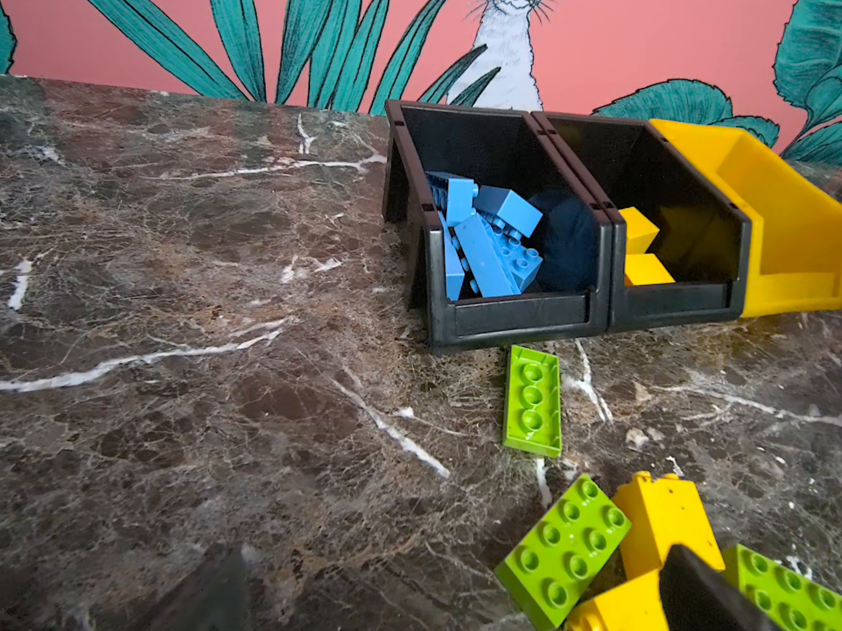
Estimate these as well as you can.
If you listed the objects in the order a Hebrew reader scans a line, which comes first, the blue lego at (500, 204) or the yellow lego at (664, 508)?
Answer: The yellow lego.
If the hand sits mid-frame, which side of it, left or right, has less room to spare because of the yellow bin at (802, 227)?
Answer: Right.
Is the list [the blue lego at (500, 204), the yellow lego at (664, 508)] already sorted by image x from largest to smallest, with x growing rightward?
Answer: No.
In a camera frame with z pointing forward, is the z-offset from the yellow lego at (664, 508) to the blue lego at (500, 204) negative or positive?
Answer: Positive.
If an editor dragged the two together until they overlapped, respecting occlusion by depth, which of the green brick at (550, 566) or the blue lego at (500, 204) would stay fully visible?
Answer: The green brick.
Does dragging the green brick at (550, 566) leftward take it away from the middle of the image?
Answer: No.
